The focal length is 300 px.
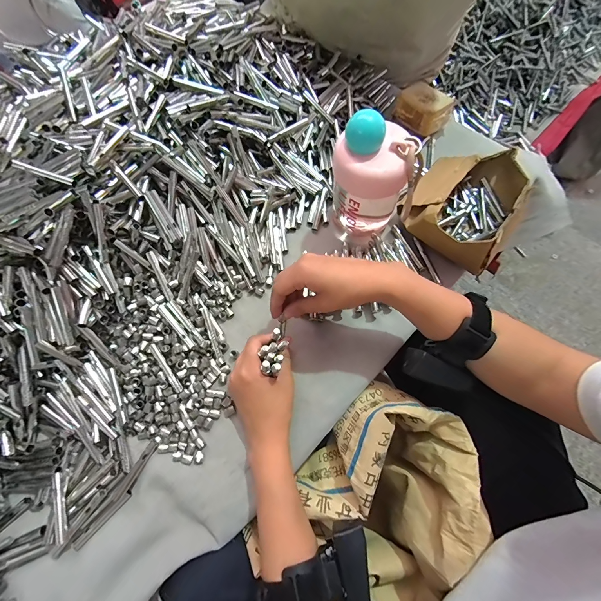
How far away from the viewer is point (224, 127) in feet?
1.41

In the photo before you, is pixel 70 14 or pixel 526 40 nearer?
pixel 526 40

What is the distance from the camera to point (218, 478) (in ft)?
1.09

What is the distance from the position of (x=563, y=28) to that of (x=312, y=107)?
3.078ft

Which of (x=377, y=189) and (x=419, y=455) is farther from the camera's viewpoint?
(x=419, y=455)

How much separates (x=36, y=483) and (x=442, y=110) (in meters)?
0.73

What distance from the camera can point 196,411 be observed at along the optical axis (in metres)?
0.35

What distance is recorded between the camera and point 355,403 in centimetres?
36.9

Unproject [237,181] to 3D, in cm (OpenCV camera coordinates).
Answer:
(-9.0, -17.0, 43.1)

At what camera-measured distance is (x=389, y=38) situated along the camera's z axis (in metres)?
0.50

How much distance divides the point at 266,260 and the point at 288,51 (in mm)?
394

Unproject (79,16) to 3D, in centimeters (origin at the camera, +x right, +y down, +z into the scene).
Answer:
(-75.0, -96.3, 101.8)

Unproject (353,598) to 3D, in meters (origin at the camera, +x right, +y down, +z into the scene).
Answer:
(0.047, 0.263, 0.264)

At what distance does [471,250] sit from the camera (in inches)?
14.58

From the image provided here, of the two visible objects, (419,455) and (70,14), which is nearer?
(419,455)

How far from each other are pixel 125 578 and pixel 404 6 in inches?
30.94

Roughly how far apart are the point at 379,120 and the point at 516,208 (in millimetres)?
215

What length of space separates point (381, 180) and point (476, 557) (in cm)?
42.1

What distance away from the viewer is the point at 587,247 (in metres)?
1.23

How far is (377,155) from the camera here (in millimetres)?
331

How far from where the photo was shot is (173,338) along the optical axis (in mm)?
378

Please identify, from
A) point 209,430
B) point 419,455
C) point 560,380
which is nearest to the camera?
point 560,380

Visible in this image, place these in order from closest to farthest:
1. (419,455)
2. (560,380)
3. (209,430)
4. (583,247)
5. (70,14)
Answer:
(560,380) < (209,430) < (419,455) < (70,14) < (583,247)
